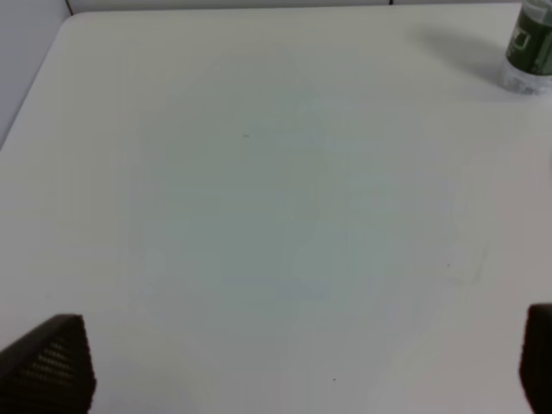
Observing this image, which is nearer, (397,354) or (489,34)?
(397,354)

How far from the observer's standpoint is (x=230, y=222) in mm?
450

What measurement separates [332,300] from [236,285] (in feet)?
0.248

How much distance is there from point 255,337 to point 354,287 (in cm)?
8.6

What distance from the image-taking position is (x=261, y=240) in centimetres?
43.8

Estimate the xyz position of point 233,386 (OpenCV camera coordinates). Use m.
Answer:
(-0.033, 0.122, 0.362)

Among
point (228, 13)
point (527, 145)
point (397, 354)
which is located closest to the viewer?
point (397, 354)

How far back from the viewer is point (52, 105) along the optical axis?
55.6cm

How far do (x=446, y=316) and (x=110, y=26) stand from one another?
522 mm

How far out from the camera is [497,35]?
0.621m

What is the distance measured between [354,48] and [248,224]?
28.2cm

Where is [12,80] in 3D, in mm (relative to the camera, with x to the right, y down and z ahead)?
(-280, -134, 551)

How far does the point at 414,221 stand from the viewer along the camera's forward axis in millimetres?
446

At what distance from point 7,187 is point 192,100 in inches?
7.78

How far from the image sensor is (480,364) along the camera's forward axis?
36.8cm

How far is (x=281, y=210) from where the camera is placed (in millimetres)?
457

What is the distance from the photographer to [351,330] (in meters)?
0.386

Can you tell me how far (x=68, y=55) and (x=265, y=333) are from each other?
1.394ft

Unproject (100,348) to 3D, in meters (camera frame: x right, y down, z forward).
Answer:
(-0.131, 0.100, 0.382)

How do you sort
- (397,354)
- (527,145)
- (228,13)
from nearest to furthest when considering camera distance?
1. (397,354)
2. (527,145)
3. (228,13)

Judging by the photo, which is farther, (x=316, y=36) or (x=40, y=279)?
(x=316, y=36)

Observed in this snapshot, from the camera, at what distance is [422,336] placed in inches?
15.02

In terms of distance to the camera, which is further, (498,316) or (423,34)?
(423,34)
